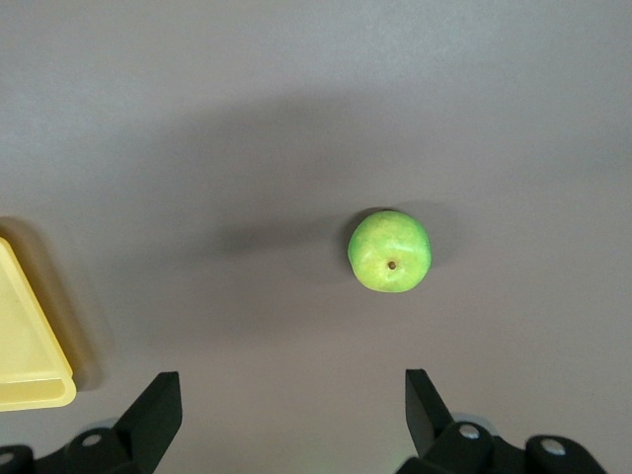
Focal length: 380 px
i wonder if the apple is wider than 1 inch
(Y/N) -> Y.
